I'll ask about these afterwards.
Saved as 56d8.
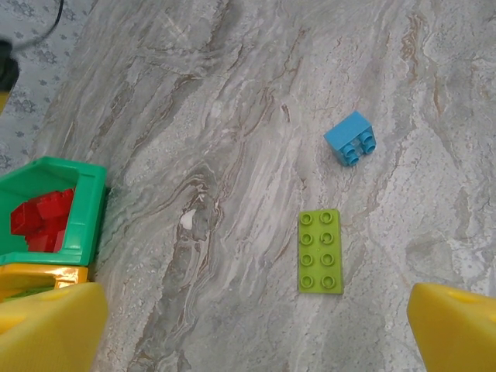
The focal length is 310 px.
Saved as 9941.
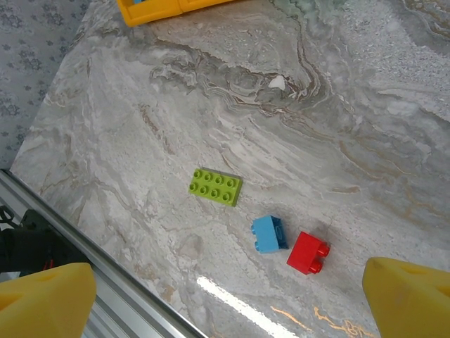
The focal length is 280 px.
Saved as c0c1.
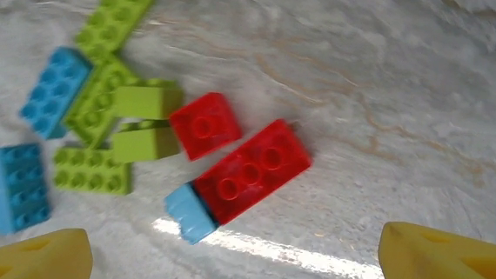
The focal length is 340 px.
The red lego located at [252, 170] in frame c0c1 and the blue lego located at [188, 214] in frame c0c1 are 4.5 cm apart.
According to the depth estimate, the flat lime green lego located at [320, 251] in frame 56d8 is 23.1 cm from the camera.
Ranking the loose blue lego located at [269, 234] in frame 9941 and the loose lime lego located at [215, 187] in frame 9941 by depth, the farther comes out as the loose lime lego.
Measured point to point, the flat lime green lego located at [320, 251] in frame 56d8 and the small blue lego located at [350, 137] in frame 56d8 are 8.9 cm apart.
